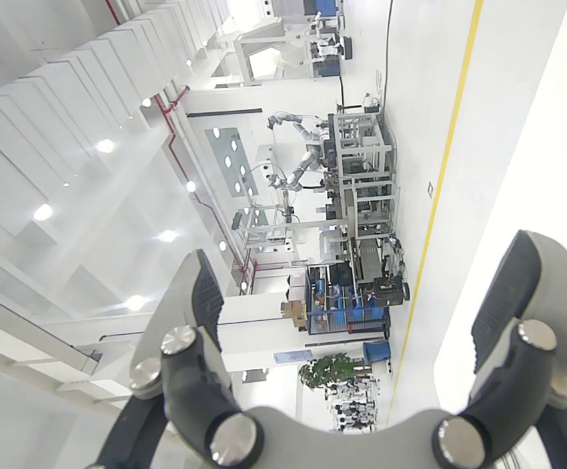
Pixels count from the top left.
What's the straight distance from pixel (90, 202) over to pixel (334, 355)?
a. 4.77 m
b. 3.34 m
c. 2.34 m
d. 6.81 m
a
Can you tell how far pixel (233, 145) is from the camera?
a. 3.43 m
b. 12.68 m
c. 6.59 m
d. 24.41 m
c
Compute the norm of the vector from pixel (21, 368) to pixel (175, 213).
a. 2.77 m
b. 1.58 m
a
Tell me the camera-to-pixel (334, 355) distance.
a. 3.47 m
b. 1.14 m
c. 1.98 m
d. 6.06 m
d
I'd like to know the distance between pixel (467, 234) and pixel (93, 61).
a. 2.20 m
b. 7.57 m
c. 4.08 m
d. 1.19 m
c
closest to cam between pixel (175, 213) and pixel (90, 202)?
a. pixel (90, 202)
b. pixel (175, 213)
a
